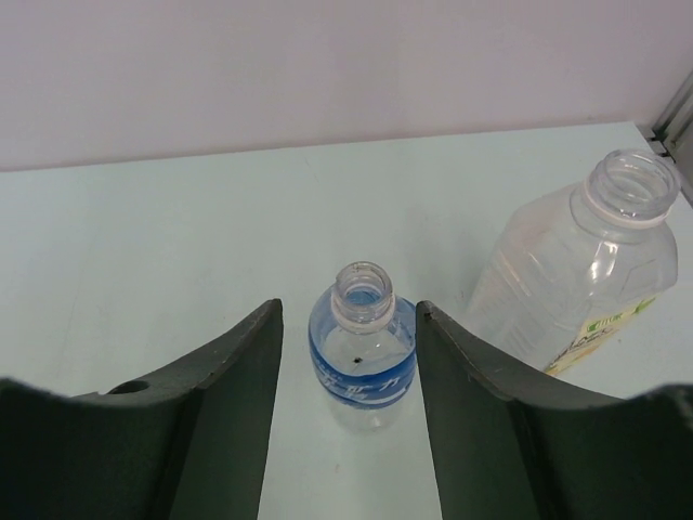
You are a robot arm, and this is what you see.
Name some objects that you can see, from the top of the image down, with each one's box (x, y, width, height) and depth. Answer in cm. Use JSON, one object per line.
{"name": "large clear plastic bottle", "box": [462, 150, 218, 225], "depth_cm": 22.1}
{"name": "large clear plastic bottle", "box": [309, 261, 107, 170], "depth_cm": 20.8}

